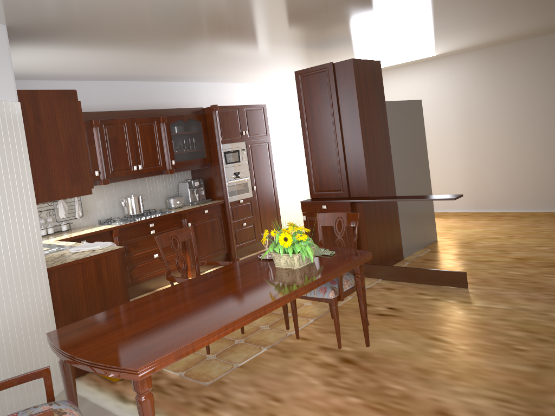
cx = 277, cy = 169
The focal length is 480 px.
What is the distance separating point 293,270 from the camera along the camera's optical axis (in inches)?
103

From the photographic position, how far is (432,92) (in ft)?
25.2

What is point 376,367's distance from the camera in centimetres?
298

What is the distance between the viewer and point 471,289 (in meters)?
4.11

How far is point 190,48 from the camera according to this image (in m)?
4.52

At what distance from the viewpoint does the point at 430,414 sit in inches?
95.7

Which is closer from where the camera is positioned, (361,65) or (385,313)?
(385,313)

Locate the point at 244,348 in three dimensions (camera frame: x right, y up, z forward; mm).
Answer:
(-243, -1305, 3494)

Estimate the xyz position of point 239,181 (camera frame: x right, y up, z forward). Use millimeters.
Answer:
(-504, -161, 6412)

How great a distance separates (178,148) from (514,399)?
4396 millimetres

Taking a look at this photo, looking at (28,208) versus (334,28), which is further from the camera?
(334,28)

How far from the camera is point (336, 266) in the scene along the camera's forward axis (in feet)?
8.47

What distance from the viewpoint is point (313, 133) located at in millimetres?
5151

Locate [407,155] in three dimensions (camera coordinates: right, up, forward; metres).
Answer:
(1.49, 0.17, 5.50)

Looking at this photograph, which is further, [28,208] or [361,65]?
[361,65]

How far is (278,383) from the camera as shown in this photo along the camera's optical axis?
2.94 m

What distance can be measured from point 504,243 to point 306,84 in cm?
288

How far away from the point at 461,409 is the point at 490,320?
1178mm

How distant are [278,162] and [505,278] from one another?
4.28 meters

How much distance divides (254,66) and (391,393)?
4334mm

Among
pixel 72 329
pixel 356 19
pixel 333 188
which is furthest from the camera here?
pixel 333 188

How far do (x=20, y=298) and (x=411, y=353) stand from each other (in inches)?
97.6

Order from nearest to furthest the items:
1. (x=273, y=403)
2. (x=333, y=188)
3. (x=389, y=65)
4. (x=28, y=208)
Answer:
(x=273, y=403), (x=28, y=208), (x=333, y=188), (x=389, y=65)
